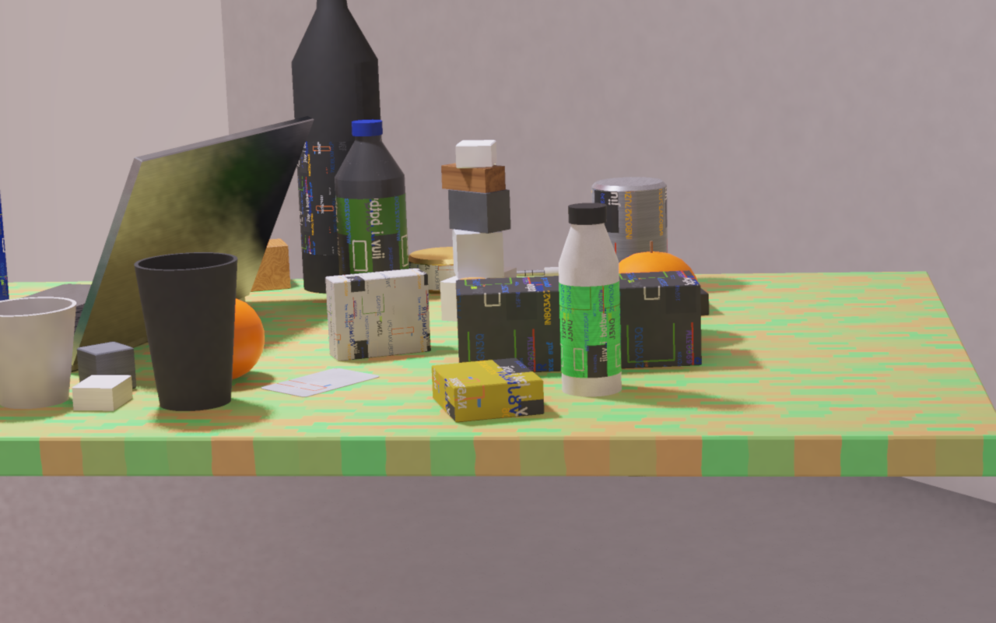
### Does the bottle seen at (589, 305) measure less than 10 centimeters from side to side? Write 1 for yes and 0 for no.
1

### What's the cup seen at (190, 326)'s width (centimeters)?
7

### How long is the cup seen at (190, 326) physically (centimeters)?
13

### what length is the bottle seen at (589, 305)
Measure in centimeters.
15

